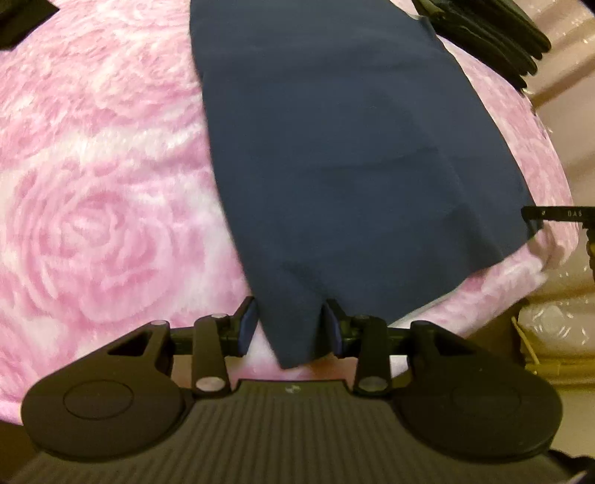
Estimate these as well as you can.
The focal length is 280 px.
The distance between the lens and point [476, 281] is 21 centimeters.
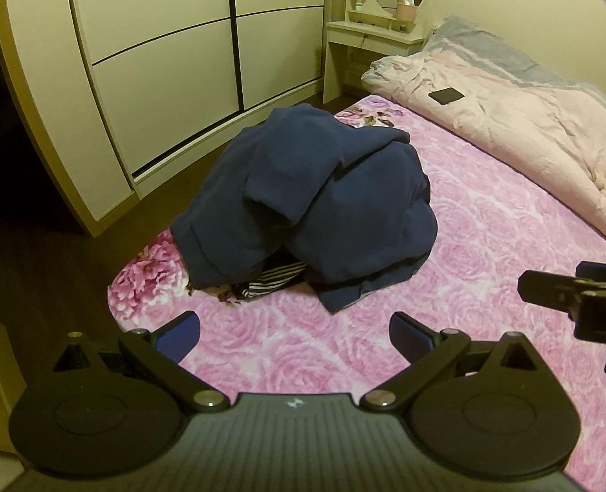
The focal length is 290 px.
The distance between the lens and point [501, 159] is 78 centimeters.
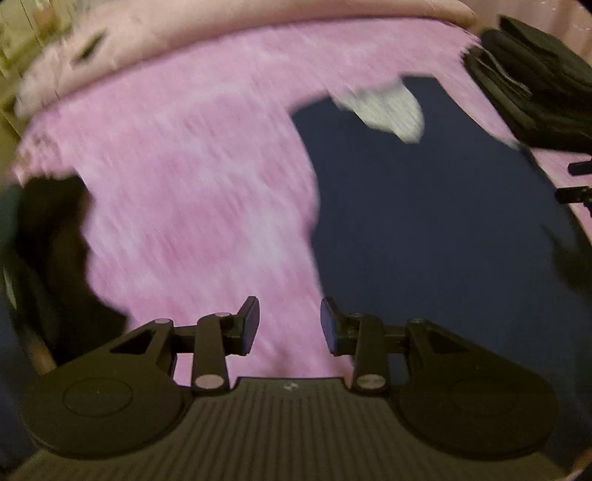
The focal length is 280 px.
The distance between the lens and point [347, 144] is 34 centimeters.
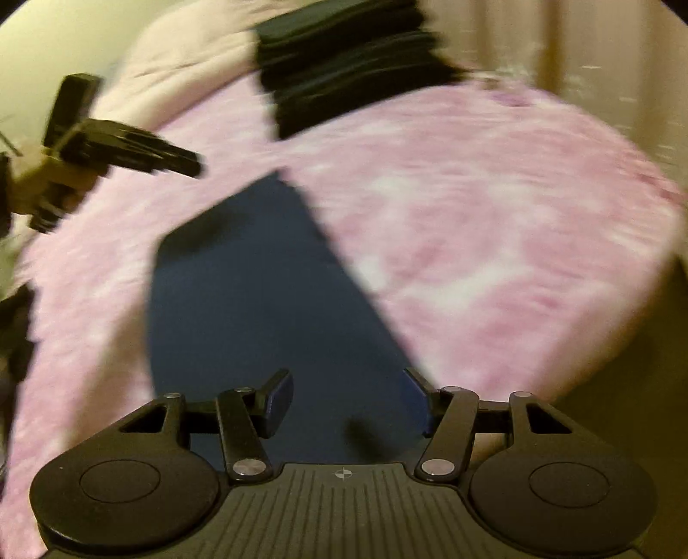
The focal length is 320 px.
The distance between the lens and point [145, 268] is 40 centimeters.
